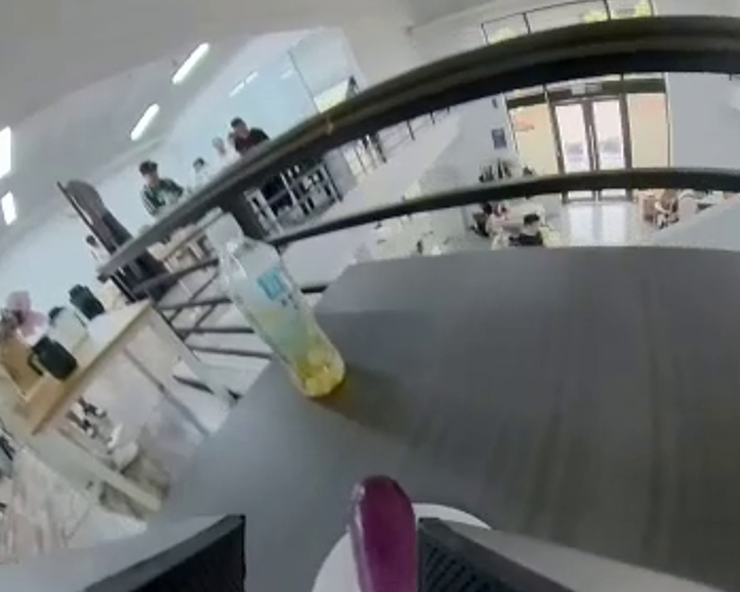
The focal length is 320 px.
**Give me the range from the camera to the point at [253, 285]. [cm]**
Approximately 26.7 cm

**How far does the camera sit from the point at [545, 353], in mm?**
Approximately 255 mm

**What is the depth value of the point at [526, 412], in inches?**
Approximately 8.6 in

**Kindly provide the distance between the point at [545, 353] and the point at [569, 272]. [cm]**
Approximately 12.2 cm

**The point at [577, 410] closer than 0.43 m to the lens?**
Yep

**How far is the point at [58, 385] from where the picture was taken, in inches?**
Approximately 39.2 in

